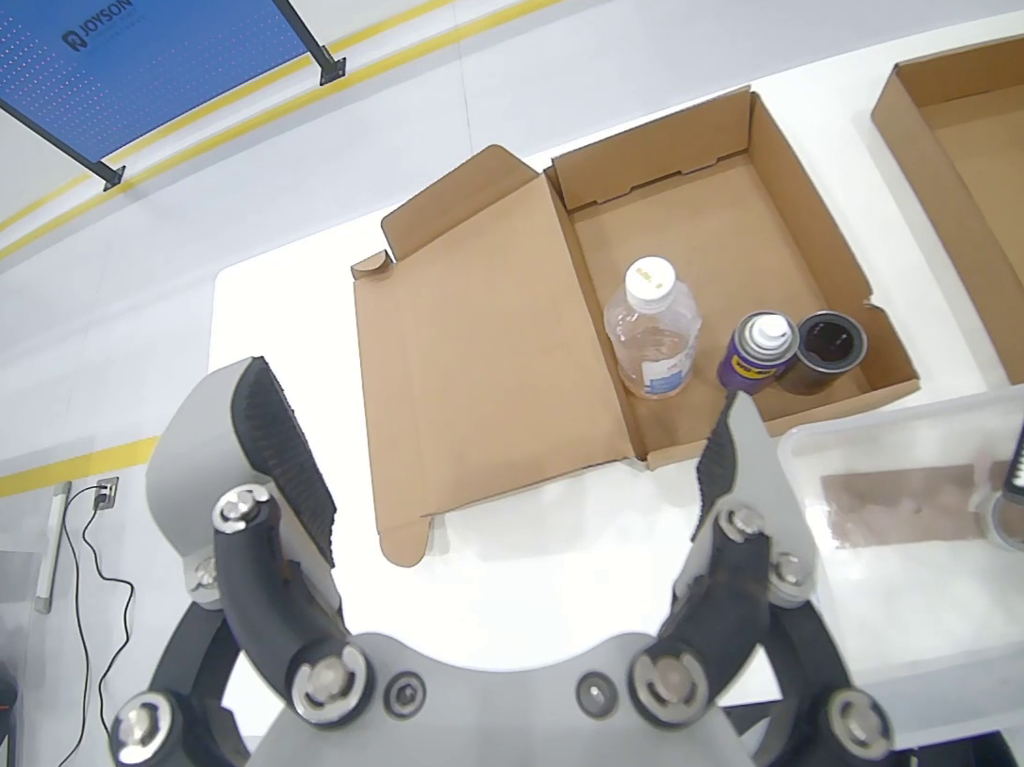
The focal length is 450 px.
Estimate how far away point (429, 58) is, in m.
1.921
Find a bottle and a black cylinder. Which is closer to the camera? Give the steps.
Bottle: pixel (652, 328), depth: about 30.2 cm
Black cylinder: pixel (825, 348), depth: about 35.1 cm
Comparison: 30.2 < 35.1
Closer: bottle
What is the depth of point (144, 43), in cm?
183.7
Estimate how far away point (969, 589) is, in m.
0.323
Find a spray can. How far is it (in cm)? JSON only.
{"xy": [757, 351], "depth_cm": 32.4}
